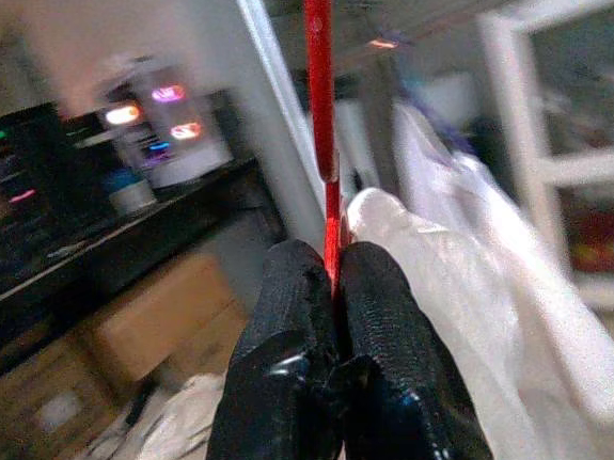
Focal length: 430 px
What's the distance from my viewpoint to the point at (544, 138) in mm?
988 mm.
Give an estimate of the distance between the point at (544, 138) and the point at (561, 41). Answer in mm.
202 mm.
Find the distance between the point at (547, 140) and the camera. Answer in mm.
992 mm.
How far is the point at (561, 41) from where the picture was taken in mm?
910 mm.
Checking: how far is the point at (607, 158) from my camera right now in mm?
939 mm.
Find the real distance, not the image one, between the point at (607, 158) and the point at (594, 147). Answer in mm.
39 mm.
